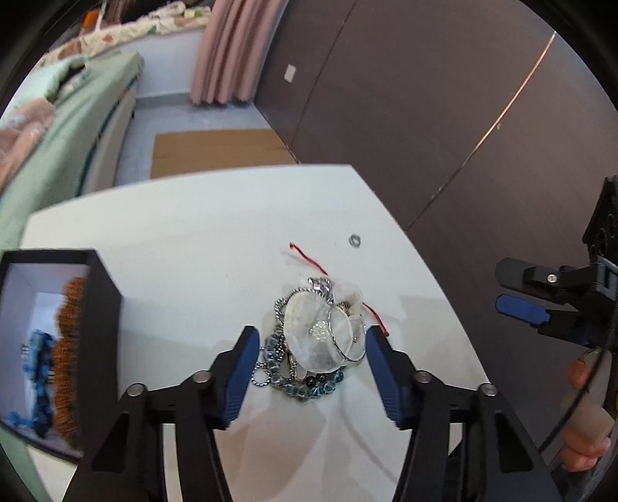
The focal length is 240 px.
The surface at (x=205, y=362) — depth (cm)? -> 13.6 centimetres.
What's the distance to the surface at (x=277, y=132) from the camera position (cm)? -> About 116.0 centimetres.
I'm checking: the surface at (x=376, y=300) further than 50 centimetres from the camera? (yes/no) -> no
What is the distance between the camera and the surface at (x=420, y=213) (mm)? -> That's 604 millimetres.
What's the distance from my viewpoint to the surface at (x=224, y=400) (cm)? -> I'd estimate 6.6 centimetres.
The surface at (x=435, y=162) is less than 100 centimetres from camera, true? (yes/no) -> yes
